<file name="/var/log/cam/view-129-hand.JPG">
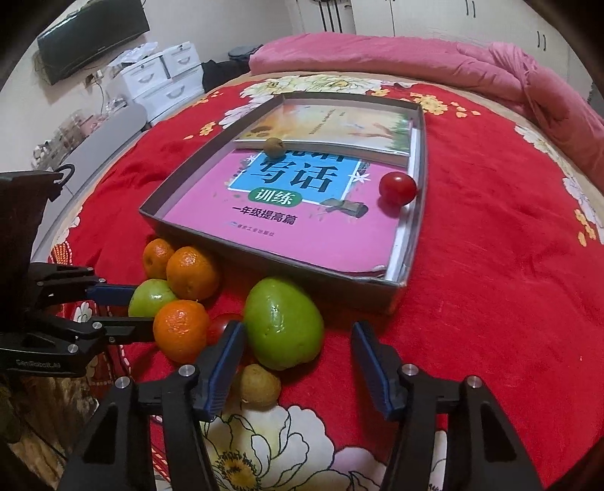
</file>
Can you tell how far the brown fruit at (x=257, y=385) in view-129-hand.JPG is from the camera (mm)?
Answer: 108
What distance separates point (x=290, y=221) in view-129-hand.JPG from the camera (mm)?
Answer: 174
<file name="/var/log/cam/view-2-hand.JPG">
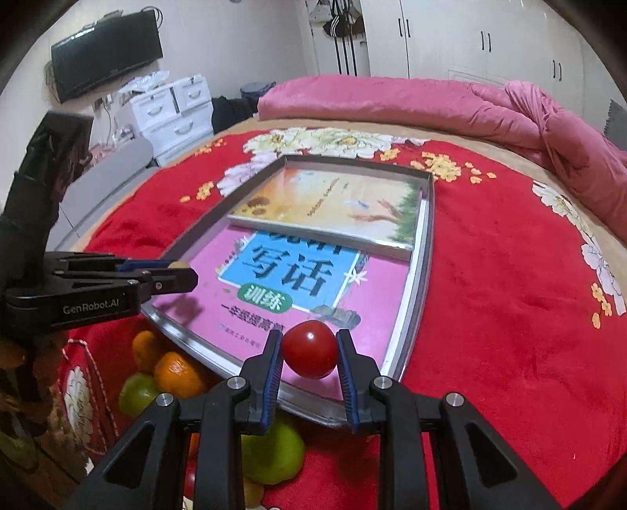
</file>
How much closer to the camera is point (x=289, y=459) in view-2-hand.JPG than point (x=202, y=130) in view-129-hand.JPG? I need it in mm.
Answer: 220
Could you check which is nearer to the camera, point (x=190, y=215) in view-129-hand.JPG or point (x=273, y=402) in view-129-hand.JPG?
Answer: point (x=273, y=402) in view-129-hand.JPG
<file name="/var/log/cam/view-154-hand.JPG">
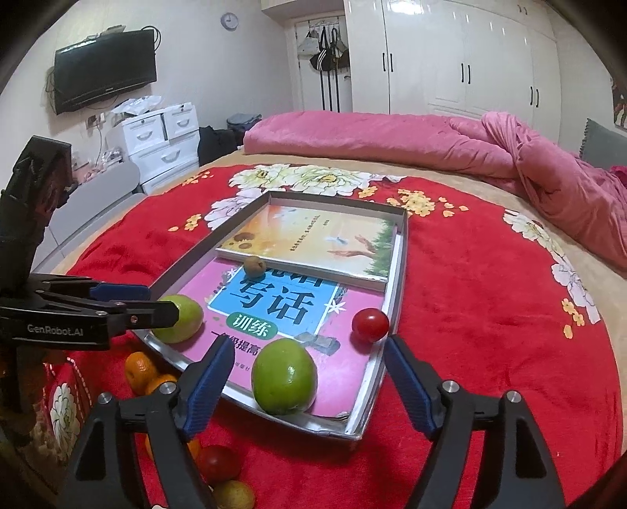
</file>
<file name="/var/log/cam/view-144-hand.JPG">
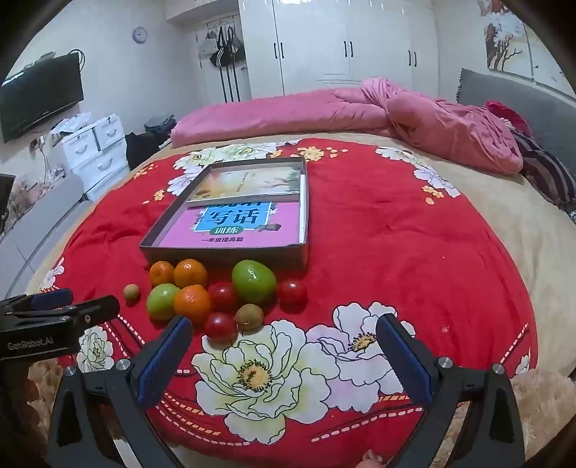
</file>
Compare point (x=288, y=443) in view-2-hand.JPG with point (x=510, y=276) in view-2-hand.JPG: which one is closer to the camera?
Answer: point (x=288, y=443) in view-2-hand.JPG
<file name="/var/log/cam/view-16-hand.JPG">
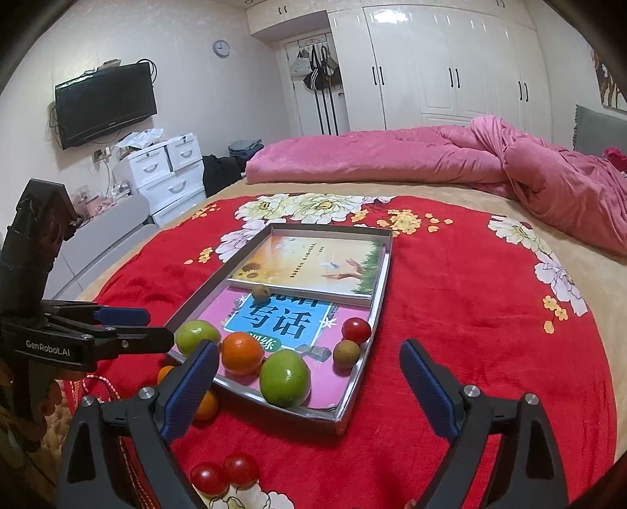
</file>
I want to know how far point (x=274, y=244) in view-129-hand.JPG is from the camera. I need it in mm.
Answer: 163
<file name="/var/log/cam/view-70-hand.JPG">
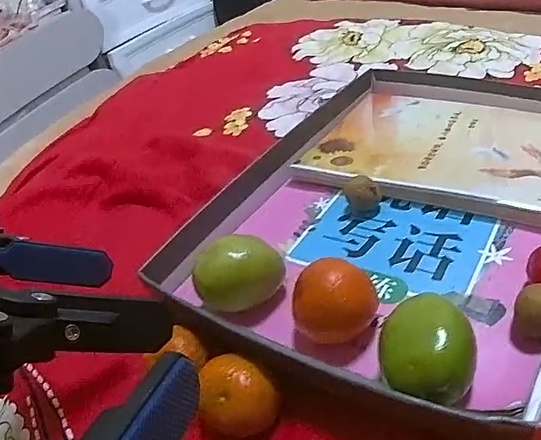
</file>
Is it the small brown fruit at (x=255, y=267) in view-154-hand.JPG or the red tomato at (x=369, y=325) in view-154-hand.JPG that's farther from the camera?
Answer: small brown fruit
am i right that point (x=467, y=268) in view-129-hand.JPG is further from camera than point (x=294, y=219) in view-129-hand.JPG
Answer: no
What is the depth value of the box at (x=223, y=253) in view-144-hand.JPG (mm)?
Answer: 244
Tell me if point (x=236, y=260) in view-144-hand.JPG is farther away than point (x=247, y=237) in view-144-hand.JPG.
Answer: no
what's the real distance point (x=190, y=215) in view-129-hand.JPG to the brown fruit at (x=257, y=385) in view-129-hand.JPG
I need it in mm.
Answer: 165
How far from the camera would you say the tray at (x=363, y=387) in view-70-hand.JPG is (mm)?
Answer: 176
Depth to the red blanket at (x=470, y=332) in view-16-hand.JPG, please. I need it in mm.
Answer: 209
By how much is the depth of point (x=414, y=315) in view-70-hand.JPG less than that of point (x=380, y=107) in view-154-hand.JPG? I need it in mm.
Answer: 1809
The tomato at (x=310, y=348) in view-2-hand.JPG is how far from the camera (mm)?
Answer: 100
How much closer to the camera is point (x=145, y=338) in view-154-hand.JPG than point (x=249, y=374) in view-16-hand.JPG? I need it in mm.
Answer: 40
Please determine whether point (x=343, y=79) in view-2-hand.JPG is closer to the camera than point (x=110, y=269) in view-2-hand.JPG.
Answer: no
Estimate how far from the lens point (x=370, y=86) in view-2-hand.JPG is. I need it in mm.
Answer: 562
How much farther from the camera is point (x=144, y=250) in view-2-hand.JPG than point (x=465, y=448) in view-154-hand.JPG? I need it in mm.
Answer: 250
